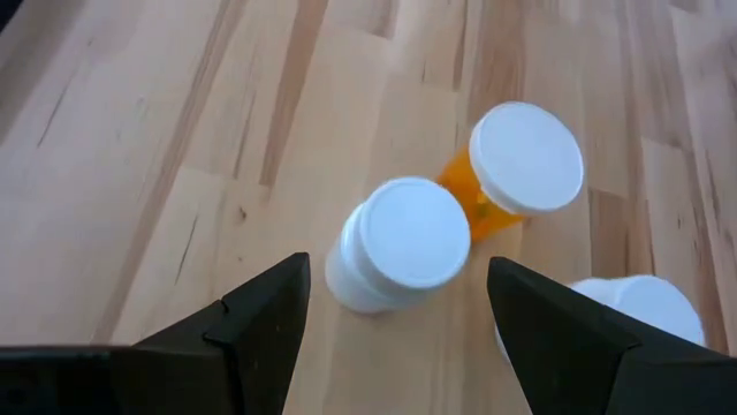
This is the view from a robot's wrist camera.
<question>To crop the white cap at pixel 523,148 out of this picture while leaving the pill bottle at pixel 397,255 in, which edge, right or left, should the crop come from?</question>
<answer>right</answer>
<question>To push the white cap at pixel 523,148 off the farther of the photo's left and right edges, which side of it do I poke, left or right?</question>
<answer>right</answer>
